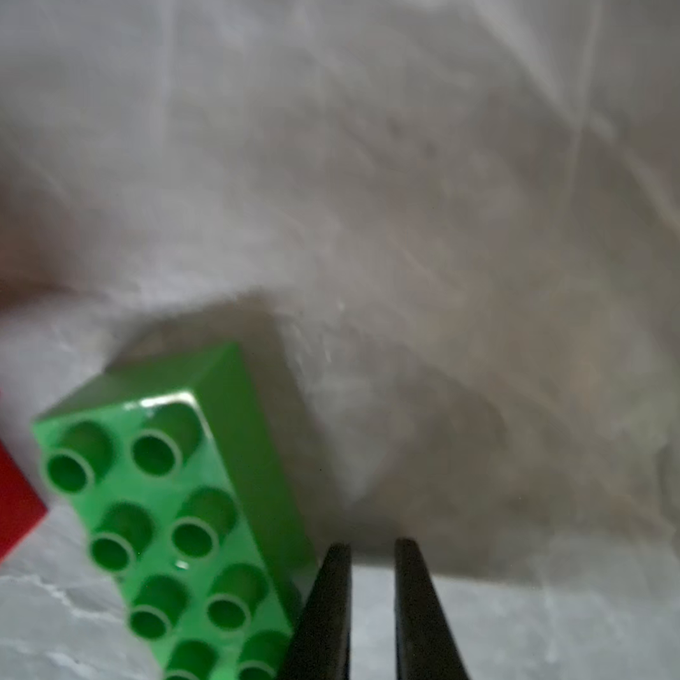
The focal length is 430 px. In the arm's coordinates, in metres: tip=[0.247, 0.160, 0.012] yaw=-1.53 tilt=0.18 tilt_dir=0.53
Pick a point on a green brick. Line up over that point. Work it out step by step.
Green brick: at (159, 455)
Spot straight below the gripper: (368, 548)
Offset right in the picture ≈ -0.035 m
Offset up in the picture ≈ 0.034 m
Picture right, in the arm's axes = (cos(yaw), sin(yaw)) = (cos(-1.53), sin(-1.53)) = (0.041, -0.999)
Picture up, in the arm's axes = (-sin(yaw), cos(yaw)) = (0.999, 0.041)
Move = offset right × picture right + offset up × picture up = -0.035 × (0.041, -0.999) + 0.034 × (0.999, 0.041) = (0.033, 0.036) m
New position = tip + move = (0.247, 0.160) + (0.033, 0.036) = (0.280, 0.196) m
Length of the move = √(0.033² + 0.036²) = 0.049 m
Lined up before the move (within 0.02 m)? 0.049 ≥ 0.02, so no
